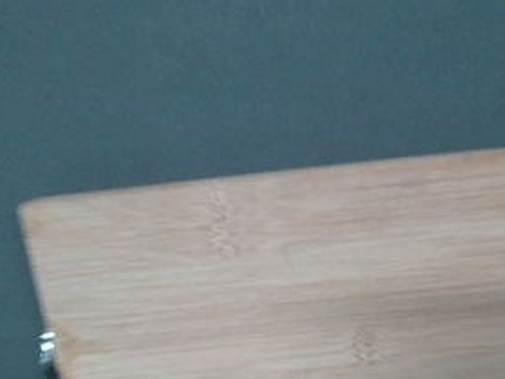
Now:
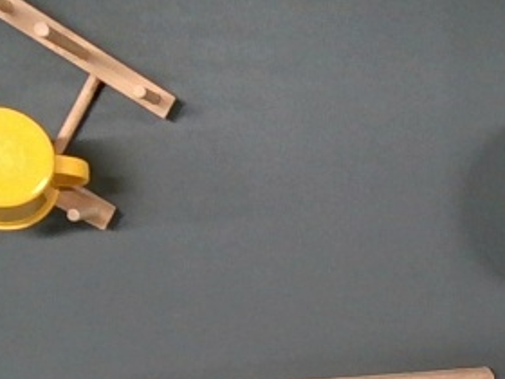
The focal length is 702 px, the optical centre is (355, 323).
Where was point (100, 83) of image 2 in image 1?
out of view
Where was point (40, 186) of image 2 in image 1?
out of view
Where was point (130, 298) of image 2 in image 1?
[66, 1]
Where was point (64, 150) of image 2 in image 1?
out of view
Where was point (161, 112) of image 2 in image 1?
out of view
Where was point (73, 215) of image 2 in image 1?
out of view
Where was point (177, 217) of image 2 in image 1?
out of view
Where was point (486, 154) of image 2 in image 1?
out of view
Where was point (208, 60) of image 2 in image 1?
out of view
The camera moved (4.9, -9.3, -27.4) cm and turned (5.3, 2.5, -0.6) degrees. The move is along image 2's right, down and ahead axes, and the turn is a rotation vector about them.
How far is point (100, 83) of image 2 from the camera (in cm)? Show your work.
In image 1: out of view, so can't triangulate
Depth by eye: about 54.9 cm
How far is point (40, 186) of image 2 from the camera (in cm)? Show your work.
In image 1: out of view, so can't triangulate
Depth by eye: about 47.0 cm
